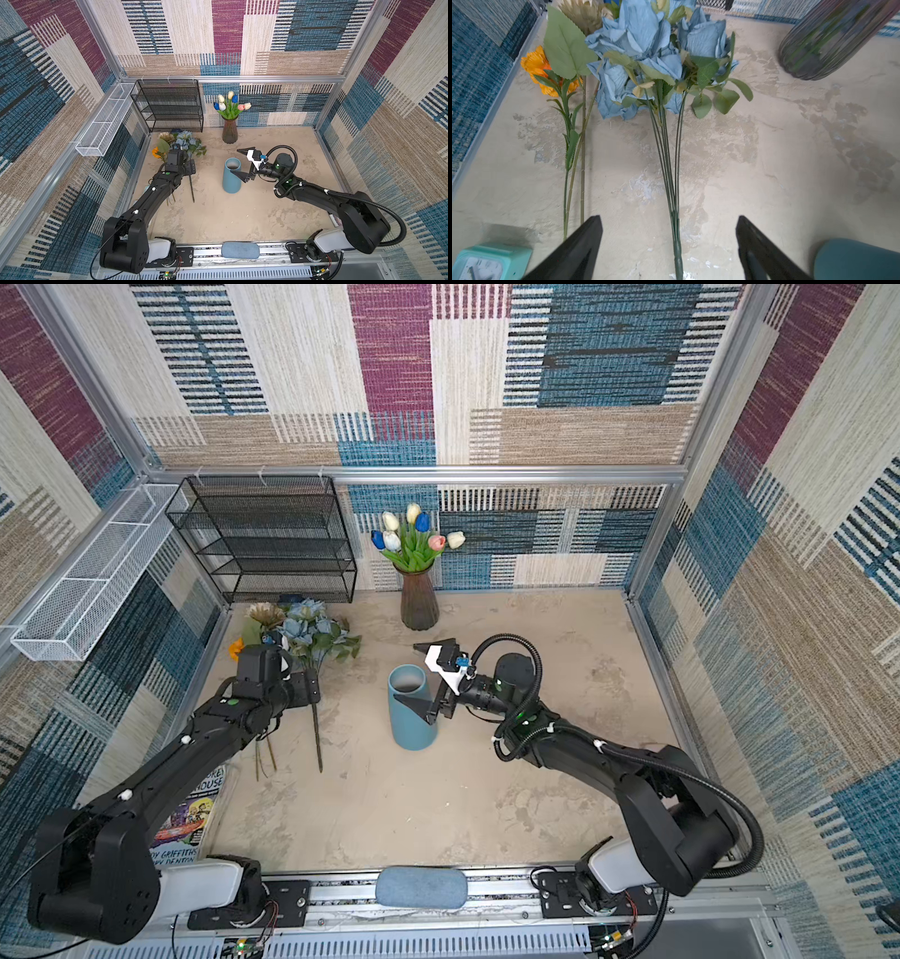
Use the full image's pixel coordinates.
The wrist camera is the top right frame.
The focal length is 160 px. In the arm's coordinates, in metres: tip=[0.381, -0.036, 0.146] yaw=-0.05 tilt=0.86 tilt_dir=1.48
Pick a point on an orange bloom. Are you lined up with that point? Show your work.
Orange bloom: pixel (536, 66)
Spot straight below the gripper: (661, 213)
Offset right in the picture ≈ -0.185 m
Offset up in the picture ≈ 0.188 m
Picture right, in the arm's axes = (cos(yaw), sin(yaw)) = (cos(-0.05), sin(-0.05)) = (0.999, -0.050)
Picture up, in the arm's axes = (-sin(yaw), cos(yaw)) = (0.050, 0.999)
Move = offset right * picture right + offset up * picture up = -0.185 * (0.999, -0.050) + 0.188 * (0.050, 0.999) = (-0.175, 0.197) m
Goal = tip + move = (0.381, -0.036) + (-0.175, 0.197) = (0.206, 0.161) m
Distance to move = sqrt((-0.175)^2 + 0.197^2) = 0.264 m
Lined up (within 0.02 m)? 0.264 >= 0.02, so no
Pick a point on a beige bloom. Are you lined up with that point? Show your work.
Beige bloom: pixel (585, 12)
Spot straight below the gripper: (661, 213)
Offset right in the picture ≈ -0.124 m
Offset up in the picture ≈ 0.280 m
Picture right, in the arm's axes = (cos(yaw), sin(yaw)) = (cos(-0.05), sin(-0.05)) = (0.999, -0.050)
Picture up, in the arm's axes = (-sin(yaw), cos(yaw)) = (0.050, 0.999)
Move = offset right * picture right + offset up * picture up = -0.124 * (0.999, -0.050) + 0.280 * (0.050, 0.999) = (-0.110, 0.286) m
Goal = tip + move = (0.381, -0.036) + (-0.110, 0.286) = (0.271, 0.250) m
Distance to move = sqrt((-0.110)^2 + 0.286^2) = 0.306 m
Lined up (within 0.02 m)? 0.306 >= 0.02, so no
